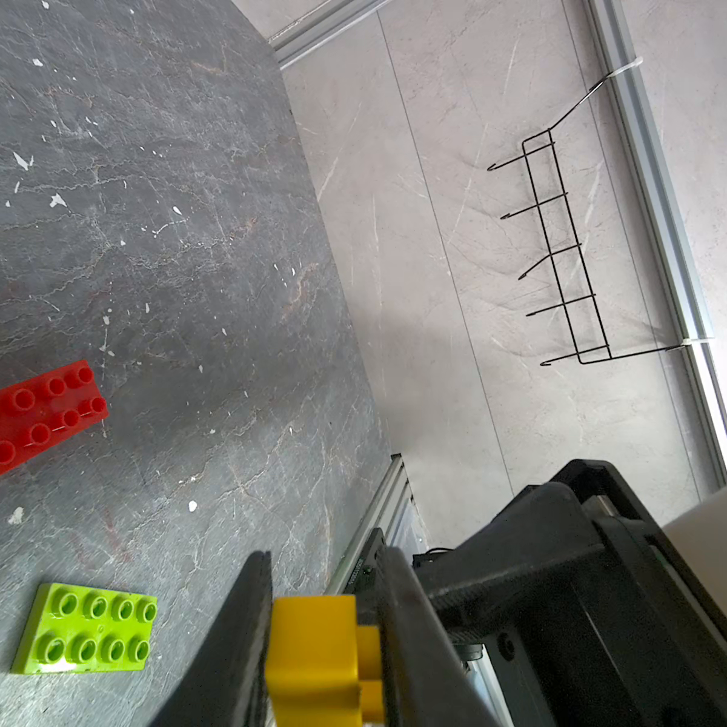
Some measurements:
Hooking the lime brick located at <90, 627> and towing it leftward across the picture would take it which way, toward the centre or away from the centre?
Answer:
Away from the centre.
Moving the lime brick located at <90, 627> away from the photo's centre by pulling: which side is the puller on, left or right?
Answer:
Left.
